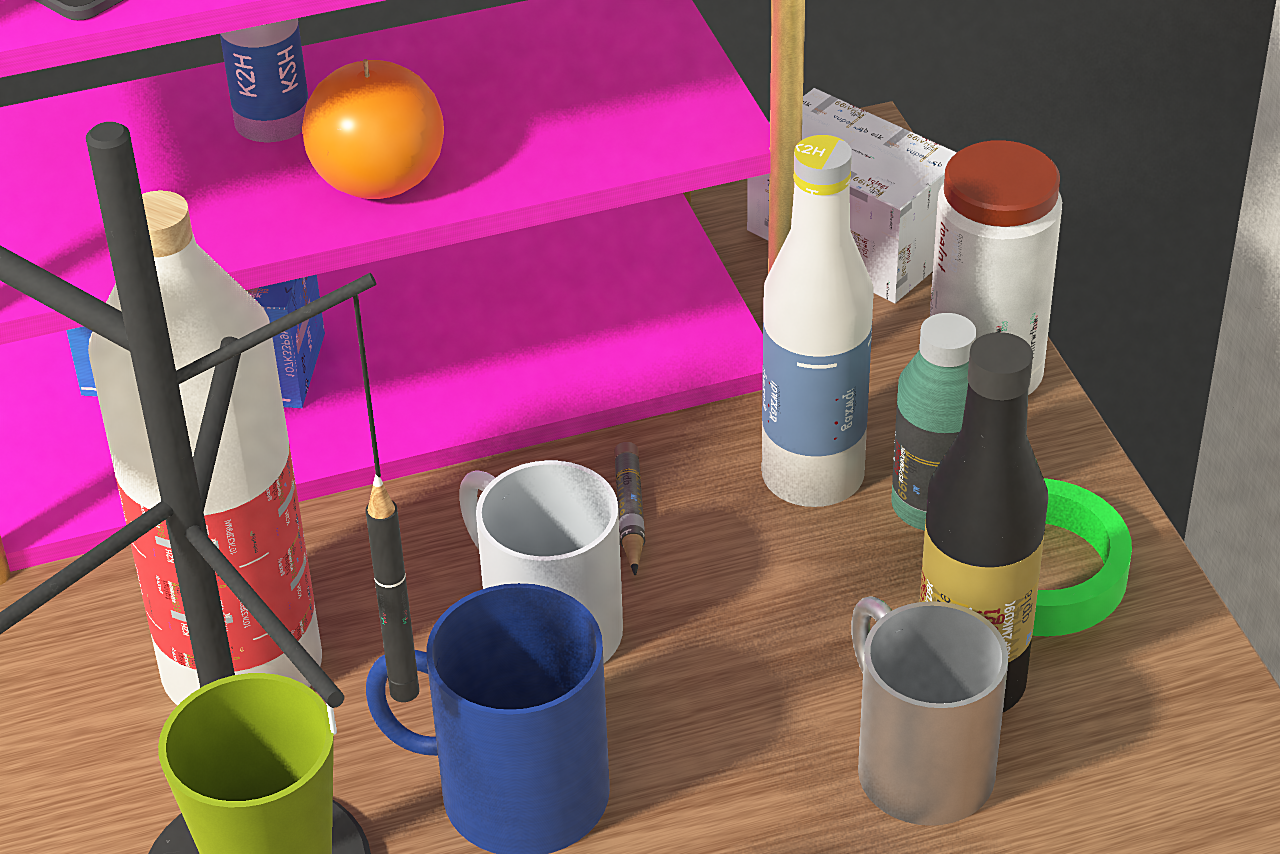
I want to know how far the bottle at (817, 339) is from the camera. Report lengths in m.
The camera is 1.40 m from the bottle at (817, 339).
what is distance of the marker at (392, 593) to the camera
Report lengths in m.
I'd say 1.17 m.
So how far away from us is the spot at pixel (956, 293) in this picture? Report lengths in m.
Around 1.49 m.
Of the jar at (999, 242) and the mug at (515, 753), is the latter farther from the camera? (Y/N)
N.
Give me the depth of the spot at pixel (979, 596). Report lengths in m.
1.30 m from the camera.
If you stretched a string from the bottle at (817, 339) straight to the marker at (392, 593), how long would it be? Report lengths in m.
Roughly 0.33 m.
How far does the camera sit from the spot at pixel (827, 264)? Report lengths in m.
Approximately 1.38 m.
Is the spot at pixel (588, 42) in excess of 3 m from the lens? (Y/N)
N.
